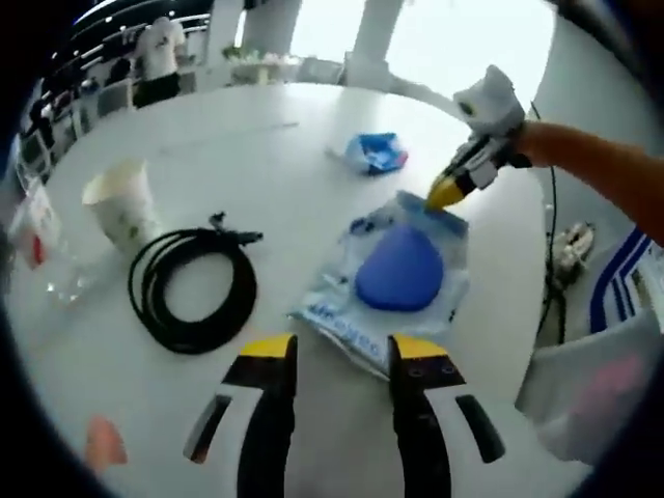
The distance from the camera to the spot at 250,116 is 16.4 in.
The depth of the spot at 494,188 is 18.8 in.
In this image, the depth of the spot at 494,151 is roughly 7.2 in.
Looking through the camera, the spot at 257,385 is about 2.7 in away.
